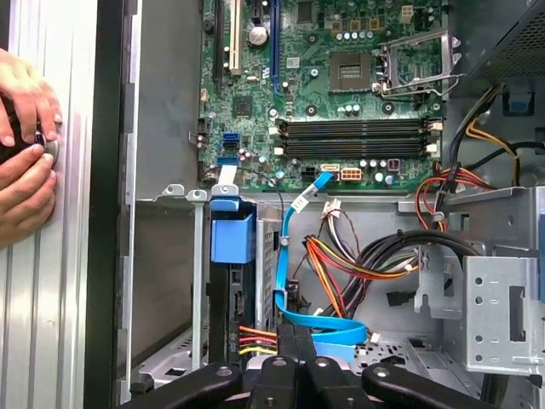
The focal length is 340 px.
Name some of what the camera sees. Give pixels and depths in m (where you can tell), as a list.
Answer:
- disk (231, 298): 0.207 m
- blue flat cable (282, 267)

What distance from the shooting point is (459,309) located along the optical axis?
0.882ft

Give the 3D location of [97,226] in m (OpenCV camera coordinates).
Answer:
(-0.106, 0.010, 0.203)

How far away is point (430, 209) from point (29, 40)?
513 mm

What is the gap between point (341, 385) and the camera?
9.6cm

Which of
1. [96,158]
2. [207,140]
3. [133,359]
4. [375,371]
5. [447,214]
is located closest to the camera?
[375,371]

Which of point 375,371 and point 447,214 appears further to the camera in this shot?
point 447,214

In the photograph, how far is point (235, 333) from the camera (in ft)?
0.656

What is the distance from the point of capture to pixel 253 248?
0.698 feet

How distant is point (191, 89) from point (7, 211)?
249 millimetres

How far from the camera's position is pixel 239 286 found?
20.6cm

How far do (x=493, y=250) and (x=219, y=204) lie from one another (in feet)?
0.582

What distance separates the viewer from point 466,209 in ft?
0.853

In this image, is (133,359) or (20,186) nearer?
(133,359)

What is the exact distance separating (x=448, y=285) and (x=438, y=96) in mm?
174

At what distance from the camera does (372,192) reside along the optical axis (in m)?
0.335

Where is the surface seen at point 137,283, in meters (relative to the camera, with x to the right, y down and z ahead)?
(-0.100, 0.055, 0.248)

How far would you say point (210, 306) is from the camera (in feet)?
0.687
